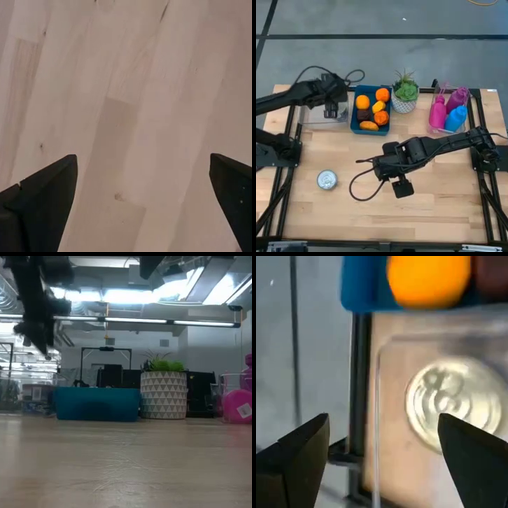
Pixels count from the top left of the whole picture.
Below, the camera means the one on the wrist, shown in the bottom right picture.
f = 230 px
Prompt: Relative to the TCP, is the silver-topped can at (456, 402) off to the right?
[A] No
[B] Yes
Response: B

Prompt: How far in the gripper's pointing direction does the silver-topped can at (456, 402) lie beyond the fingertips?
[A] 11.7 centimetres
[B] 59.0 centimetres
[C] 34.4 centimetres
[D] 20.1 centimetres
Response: A

